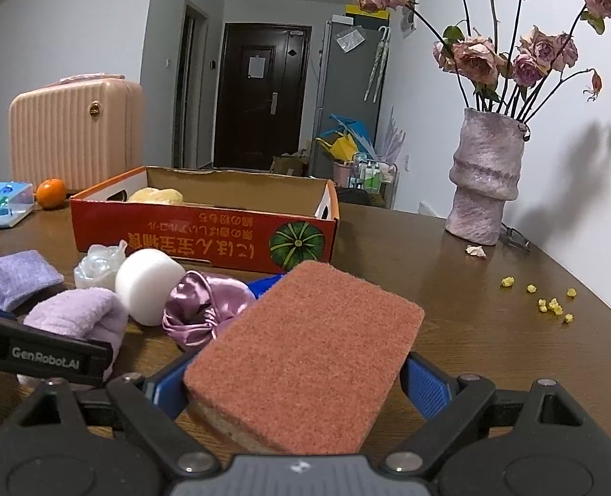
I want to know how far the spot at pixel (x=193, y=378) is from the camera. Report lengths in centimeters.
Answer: 10.7 centimeters
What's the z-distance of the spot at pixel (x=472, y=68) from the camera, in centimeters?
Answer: 40.7 centimeters
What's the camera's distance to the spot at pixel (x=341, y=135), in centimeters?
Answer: 274.5 centimeters
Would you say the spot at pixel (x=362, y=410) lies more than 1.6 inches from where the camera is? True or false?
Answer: True
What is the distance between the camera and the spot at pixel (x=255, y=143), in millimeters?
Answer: 4841 millimeters
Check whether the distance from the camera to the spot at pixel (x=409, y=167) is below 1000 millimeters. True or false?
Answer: False
